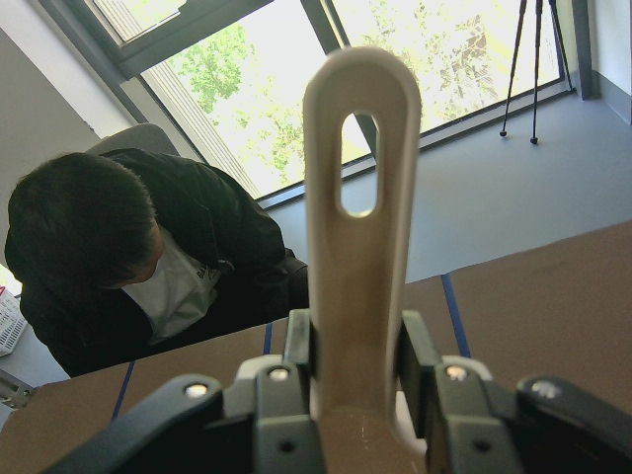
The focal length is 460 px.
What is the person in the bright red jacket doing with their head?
The jacket is dark, not red; their head is bent down.
How far from the camera would you say pixel 412,38 is? Answer in cm. Roughly is fine. Answer in JSON.
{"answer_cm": 199}
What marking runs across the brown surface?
Blue stripes
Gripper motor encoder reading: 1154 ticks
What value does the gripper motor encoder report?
The gripper motor encoder reads 1154 ticks.
Which sits in front relative to the camera, pixel 233,235 or the person at pixel 109,257? Answer in JSON.
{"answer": "person at pixel 109,257"}
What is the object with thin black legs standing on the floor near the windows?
It looks like a tripod.
Out of pixel 600,68 and pixel 389,66, which is closer in? Answer in JSON.
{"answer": "pixel 389,66"}
Out of pixel 107,324 and pixel 571,143, which is closer in? Answer in JSON.
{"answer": "pixel 107,324"}
